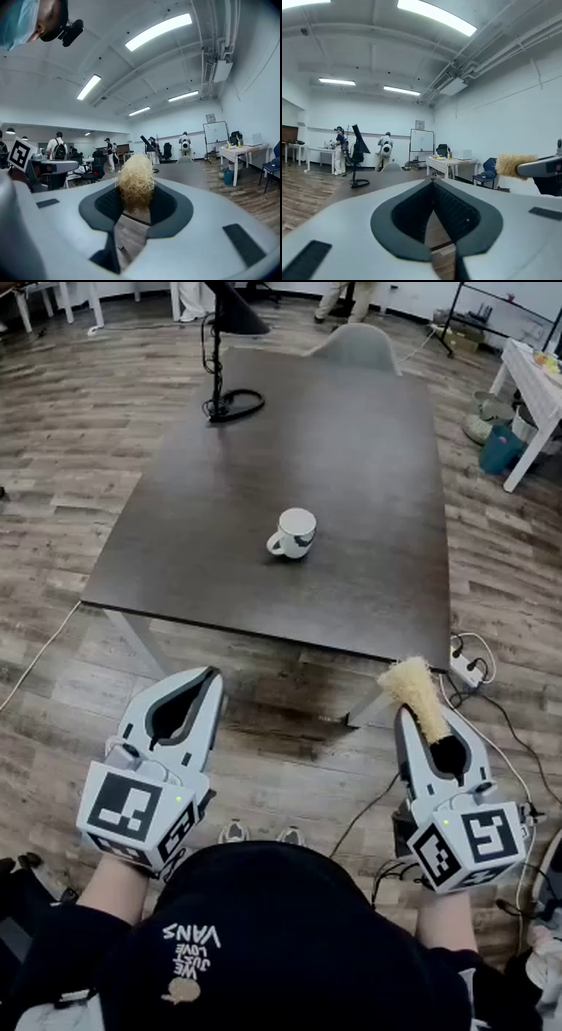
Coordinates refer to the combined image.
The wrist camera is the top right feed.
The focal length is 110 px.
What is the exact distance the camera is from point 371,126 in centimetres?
433.2

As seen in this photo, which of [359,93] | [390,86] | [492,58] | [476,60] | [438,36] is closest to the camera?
[492,58]

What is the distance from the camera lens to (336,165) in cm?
307.7

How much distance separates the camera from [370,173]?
1.262 meters

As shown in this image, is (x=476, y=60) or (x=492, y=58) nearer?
(x=492, y=58)

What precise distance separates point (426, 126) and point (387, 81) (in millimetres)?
2690

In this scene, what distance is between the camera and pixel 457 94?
11.681ft

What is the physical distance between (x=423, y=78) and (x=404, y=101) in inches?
63.21

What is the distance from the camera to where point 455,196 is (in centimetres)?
7.6

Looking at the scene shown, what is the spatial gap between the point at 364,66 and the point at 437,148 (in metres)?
3.822

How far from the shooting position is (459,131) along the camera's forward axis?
3434mm

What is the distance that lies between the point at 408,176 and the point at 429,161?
5.506ft

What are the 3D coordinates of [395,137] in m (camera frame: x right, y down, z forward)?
(-1.175, -0.084, 4.741)

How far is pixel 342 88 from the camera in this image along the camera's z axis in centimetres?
347.3

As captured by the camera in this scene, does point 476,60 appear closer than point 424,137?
Yes

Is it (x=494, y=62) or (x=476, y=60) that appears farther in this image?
(x=476, y=60)

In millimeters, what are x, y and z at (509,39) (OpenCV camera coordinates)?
(1886, -2135, 1305)

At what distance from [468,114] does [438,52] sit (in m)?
1.995

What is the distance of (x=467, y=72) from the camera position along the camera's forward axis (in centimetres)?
223.4

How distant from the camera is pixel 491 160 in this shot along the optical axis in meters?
2.216

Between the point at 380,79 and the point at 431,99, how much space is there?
2269mm

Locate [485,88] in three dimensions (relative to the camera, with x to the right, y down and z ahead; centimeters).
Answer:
(169.4, -135.7, 240.2)

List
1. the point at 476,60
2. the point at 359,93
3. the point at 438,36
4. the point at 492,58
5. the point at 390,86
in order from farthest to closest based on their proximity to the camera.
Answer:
1. the point at 359,93
2. the point at 390,86
3. the point at 476,60
4. the point at 438,36
5. the point at 492,58
